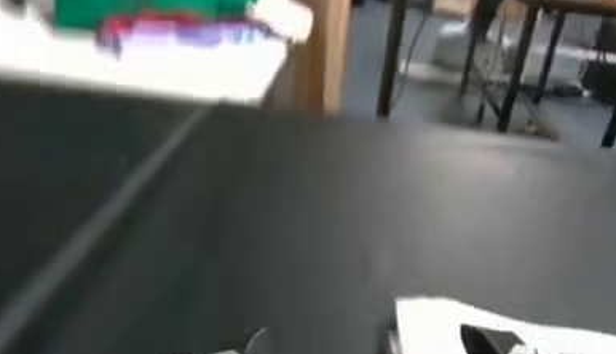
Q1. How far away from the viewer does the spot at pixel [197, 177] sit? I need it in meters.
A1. Close to 0.416m.

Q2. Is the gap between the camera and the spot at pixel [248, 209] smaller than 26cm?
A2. No

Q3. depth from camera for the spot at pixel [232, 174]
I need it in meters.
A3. Roughly 0.426m.

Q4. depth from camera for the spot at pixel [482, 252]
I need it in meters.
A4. 0.353m, roughly.

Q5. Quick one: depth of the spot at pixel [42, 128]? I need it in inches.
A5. The camera is 18.6in from the spot at pixel [42, 128].

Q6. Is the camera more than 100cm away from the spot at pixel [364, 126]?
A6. No

